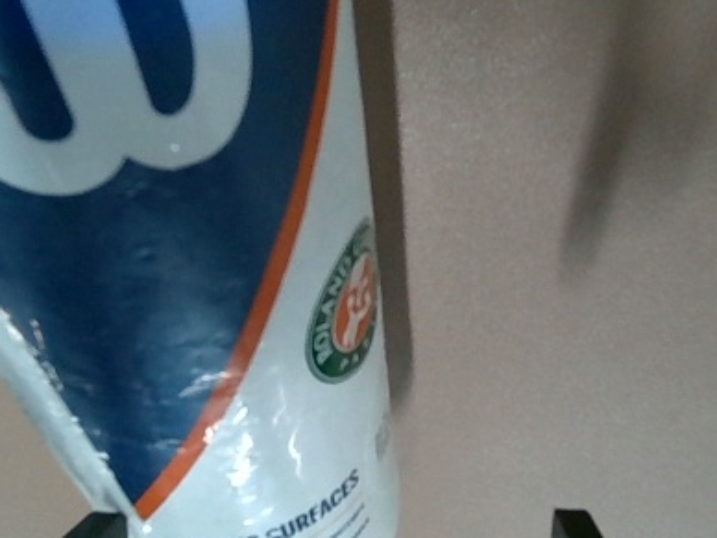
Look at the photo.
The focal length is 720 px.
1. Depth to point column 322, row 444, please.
13.3 centimeters.
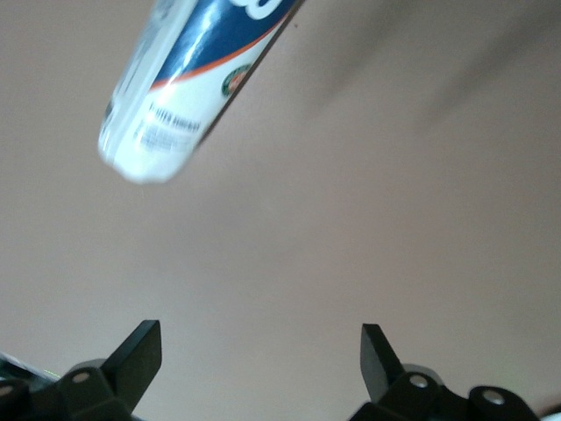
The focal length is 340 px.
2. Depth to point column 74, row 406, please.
8.5 centimeters.
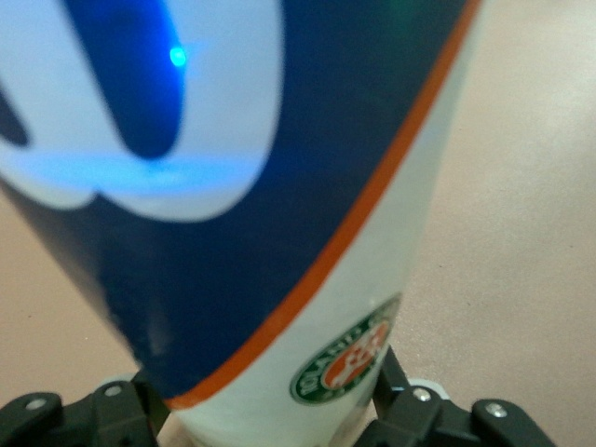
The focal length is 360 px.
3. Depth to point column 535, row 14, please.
63.6 centimeters.
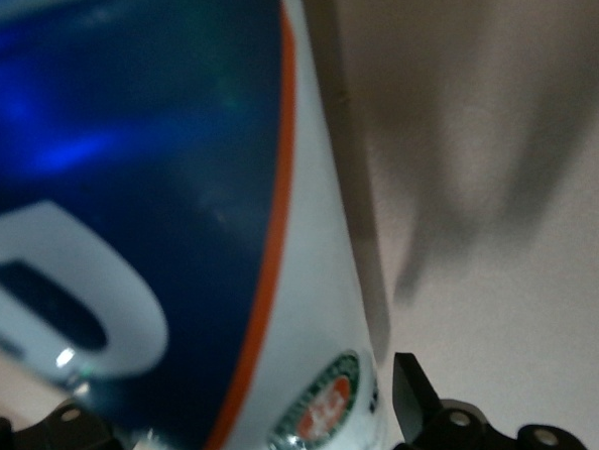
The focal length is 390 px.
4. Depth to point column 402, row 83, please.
9.6 centimeters.
